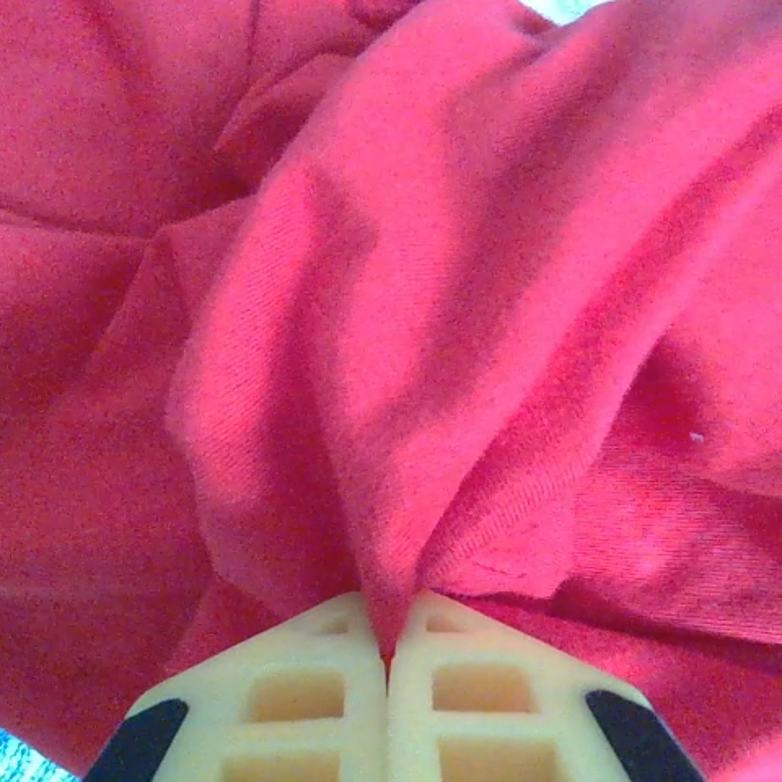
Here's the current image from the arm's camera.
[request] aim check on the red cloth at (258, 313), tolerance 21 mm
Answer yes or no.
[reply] No.
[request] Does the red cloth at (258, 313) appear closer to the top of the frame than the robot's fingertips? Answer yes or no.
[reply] Yes.
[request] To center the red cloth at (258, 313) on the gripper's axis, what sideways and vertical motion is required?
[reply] 18 mm left and 42 mm up.
